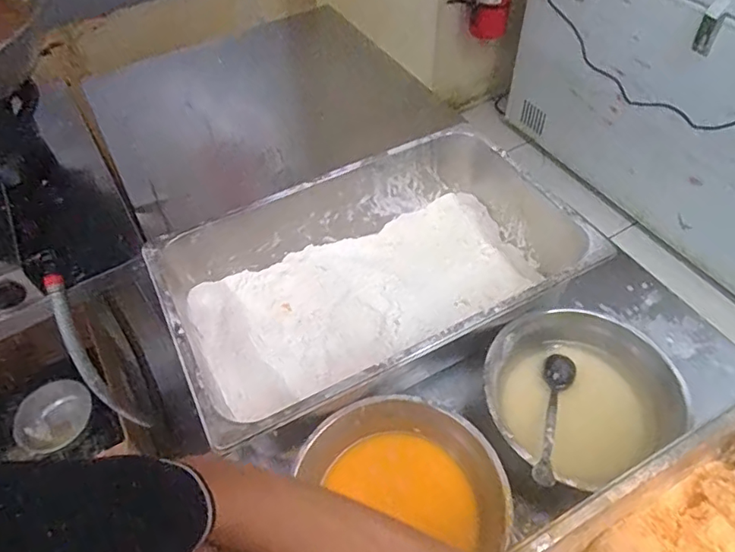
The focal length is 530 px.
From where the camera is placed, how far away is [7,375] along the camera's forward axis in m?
0.943

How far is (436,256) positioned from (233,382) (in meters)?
0.370

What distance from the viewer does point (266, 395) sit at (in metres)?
0.712

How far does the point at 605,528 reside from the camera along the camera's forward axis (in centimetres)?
56.7

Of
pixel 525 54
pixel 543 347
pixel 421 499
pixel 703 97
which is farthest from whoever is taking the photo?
pixel 525 54

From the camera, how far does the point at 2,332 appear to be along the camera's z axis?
2.915 feet

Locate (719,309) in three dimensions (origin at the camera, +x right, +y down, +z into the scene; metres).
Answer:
(1.255, 0.121, 1.902)

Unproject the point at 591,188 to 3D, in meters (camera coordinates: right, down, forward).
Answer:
(0.919, -0.359, 2.183)

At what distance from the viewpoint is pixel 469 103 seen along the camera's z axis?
2.764 meters

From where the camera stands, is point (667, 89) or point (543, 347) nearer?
point (543, 347)

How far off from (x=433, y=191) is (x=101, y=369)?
2.335ft

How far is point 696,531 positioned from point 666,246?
1.700 meters

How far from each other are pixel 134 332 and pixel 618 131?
1784 millimetres

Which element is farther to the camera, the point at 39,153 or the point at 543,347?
the point at 39,153

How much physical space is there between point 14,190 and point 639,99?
1.875 m

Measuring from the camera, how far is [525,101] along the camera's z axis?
2634 mm

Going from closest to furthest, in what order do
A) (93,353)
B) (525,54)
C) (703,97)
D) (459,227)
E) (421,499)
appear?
1. (421,499)
2. (459,227)
3. (93,353)
4. (703,97)
5. (525,54)

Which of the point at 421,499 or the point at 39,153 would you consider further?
the point at 39,153

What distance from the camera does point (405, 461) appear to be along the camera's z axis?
646 mm

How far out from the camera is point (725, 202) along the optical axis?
1798 mm

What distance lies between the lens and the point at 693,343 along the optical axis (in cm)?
77.0

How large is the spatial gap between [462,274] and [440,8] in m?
1.952

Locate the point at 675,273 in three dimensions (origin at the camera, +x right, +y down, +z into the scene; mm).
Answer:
(1157, -10, 2003)
